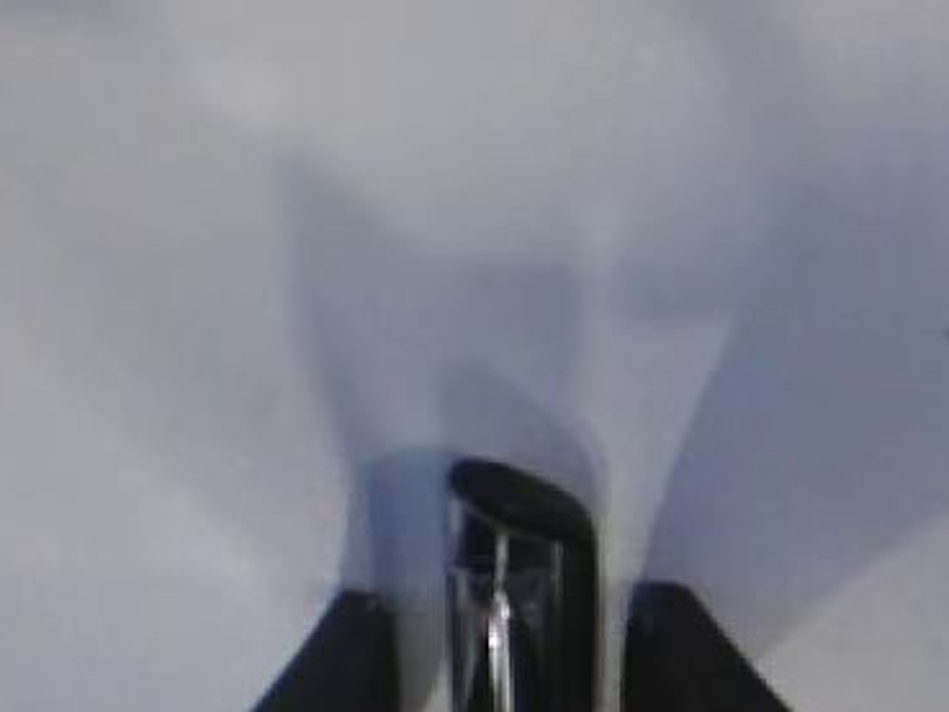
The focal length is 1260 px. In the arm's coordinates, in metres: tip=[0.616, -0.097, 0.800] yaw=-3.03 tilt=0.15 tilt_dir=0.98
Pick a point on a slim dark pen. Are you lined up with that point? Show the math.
Slim dark pen: pixel (523, 589)
Spot straight below the gripper: (502, 627)
Offset right in the picture ≈ 0.002 m
Offset up in the picture ≈ 0.012 m
Picture right, in the arm's axes = (cos(yaw), sin(yaw)) = (cos(-3.03), sin(-3.03)) = (-0.994, -0.111)
Picture up, in the arm's axes = (-sin(yaw), cos(yaw)) = (0.111, -0.994)
Move = offset right · picture right + offset up · picture up = 0.002 · (-0.994, -0.111) + 0.012 · (0.111, -0.994) = (-0.001, -0.012) m
Goal = tip + move = (0.616, -0.097) + (-0.001, -0.012) = (0.615, -0.109) m
Distance to move = √((-0.001)² + (-0.012)²) = 0.012 m
Lined up (within 0.02 m)? 0.012 < 0.02, so yes
